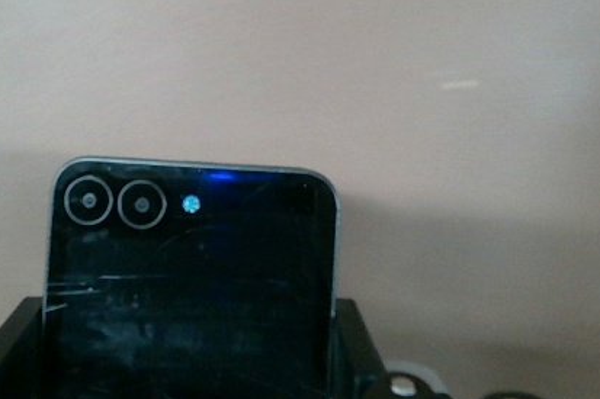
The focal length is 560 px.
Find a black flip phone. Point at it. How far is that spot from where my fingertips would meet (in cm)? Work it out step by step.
Where the fingertips would meet: pixel (193, 321), depth ≈ 16.4 cm
Black flip phone: pixel (189, 303), depth ≈ 14.0 cm
Forward = object depth - fingertip depth = 14.0 - 16.4 = -2.4 cm
Right of the fingertips ≈ 0.1 cm
Down from the fingertips ≈ -1.3 cm
Straight-line distance = sqrt(forward^2 + right^2 + down^2) = sqrt((-2.4)^2 + 0.1^2 + (-1.3)^2) = 2.7 cm
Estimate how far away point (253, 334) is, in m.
0.14
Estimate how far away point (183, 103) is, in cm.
22.5
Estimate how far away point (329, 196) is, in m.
0.14
